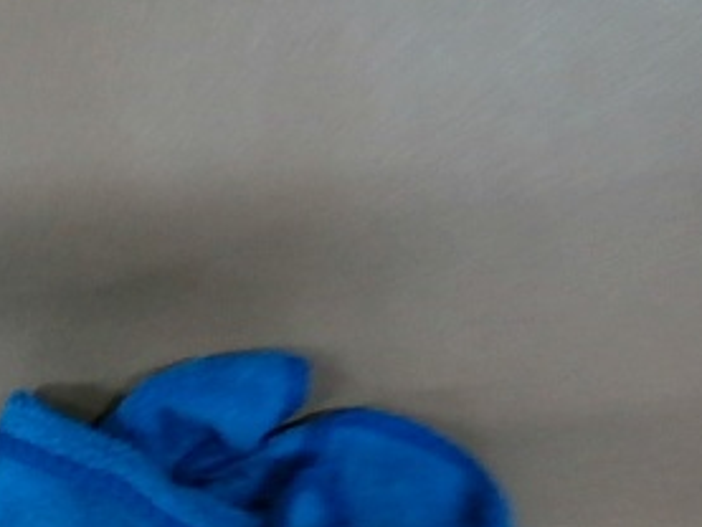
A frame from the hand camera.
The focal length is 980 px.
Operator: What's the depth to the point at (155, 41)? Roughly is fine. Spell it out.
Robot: twenty-one centimetres
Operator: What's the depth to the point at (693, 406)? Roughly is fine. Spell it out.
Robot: twenty-two centimetres
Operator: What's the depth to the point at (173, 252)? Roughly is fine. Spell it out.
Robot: twenty-two centimetres
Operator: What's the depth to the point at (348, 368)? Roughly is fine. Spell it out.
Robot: twenty-two centimetres
